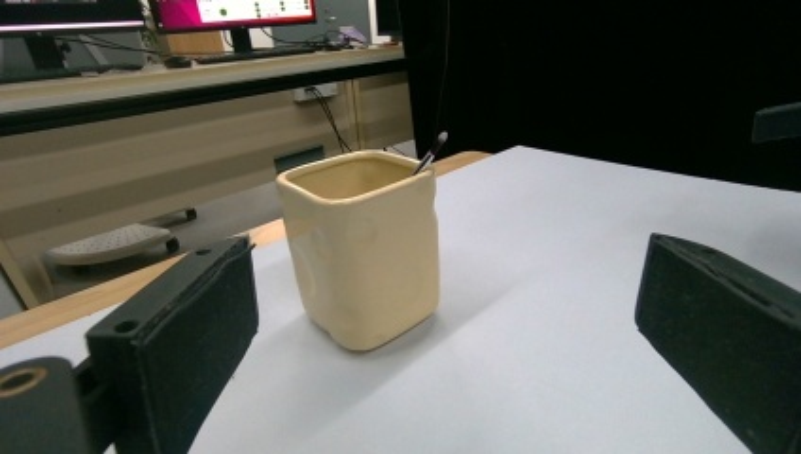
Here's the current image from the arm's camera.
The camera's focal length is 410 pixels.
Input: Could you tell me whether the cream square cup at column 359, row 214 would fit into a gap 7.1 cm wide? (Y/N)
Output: N.
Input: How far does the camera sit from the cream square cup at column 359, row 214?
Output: 22.1 cm.
